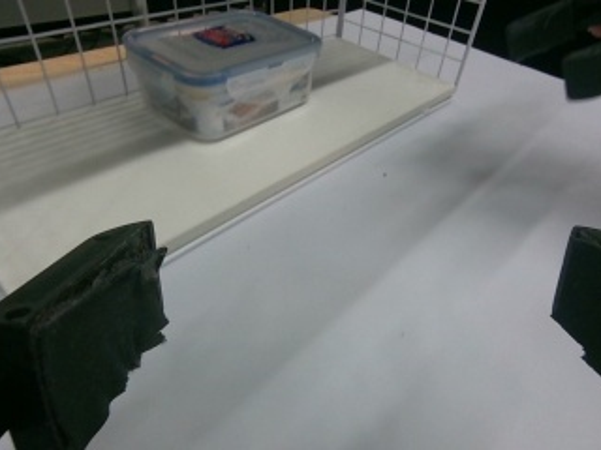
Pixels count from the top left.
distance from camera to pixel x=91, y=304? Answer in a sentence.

From the look of it, pixel x=91, y=304 is 6.7cm from the camera.

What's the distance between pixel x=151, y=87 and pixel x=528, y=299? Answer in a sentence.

The distance from pixel x=151, y=87 to pixel x=528, y=299 is 27.4cm.

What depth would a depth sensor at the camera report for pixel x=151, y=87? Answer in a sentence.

Measured from the camera, pixel x=151, y=87 is 28.3cm away.

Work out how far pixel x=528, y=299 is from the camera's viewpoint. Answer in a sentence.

From the viewpoint of this photo, pixel x=528, y=299 is 22.2cm away.

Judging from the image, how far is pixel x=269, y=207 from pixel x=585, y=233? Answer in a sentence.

Pixel x=269, y=207 and pixel x=585, y=233 sit about 19.8cm from each other.

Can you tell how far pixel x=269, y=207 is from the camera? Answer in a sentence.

The depth at pixel x=269, y=207 is 26.3cm.

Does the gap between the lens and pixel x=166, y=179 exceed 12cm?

yes

